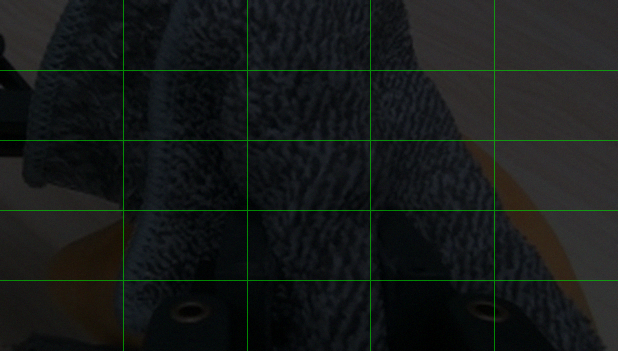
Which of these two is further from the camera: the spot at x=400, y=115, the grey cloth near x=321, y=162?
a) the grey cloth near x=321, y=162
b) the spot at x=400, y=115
b
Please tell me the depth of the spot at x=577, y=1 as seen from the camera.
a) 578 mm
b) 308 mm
b
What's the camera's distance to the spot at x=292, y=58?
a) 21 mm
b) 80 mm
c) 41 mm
b
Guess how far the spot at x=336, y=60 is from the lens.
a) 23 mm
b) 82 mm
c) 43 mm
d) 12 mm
b
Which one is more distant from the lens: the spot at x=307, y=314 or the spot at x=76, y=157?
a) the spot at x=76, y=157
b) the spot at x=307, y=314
a
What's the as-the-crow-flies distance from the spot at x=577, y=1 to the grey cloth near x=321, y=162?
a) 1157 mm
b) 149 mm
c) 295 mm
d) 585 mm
c
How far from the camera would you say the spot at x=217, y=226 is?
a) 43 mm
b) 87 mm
b
